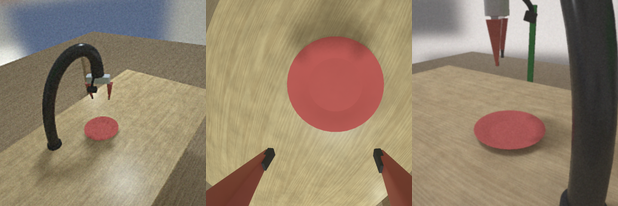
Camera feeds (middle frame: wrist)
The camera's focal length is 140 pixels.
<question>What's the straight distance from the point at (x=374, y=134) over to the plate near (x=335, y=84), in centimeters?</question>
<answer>17.5cm</answer>
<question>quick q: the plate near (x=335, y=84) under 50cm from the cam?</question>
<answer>yes</answer>
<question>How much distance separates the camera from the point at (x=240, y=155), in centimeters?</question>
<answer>45.9cm</answer>
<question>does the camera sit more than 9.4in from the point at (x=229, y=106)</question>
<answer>yes</answer>
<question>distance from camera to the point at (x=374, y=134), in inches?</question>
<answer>13.3in</answer>
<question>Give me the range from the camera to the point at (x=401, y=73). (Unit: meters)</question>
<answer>0.282m</answer>
